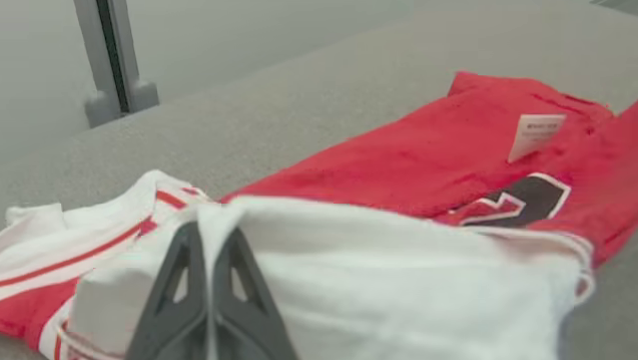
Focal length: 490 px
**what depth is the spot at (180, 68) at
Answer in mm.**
758 mm from the camera.

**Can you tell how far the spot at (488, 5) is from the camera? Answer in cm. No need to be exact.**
About 63 cm from the camera.

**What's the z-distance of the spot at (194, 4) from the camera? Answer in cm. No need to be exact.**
Estimated at 72 cm.

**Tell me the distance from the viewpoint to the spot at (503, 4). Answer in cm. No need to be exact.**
About 63 cm.

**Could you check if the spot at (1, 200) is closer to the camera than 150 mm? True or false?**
False.

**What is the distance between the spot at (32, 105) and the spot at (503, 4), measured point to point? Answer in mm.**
My estimate is 619 mm.

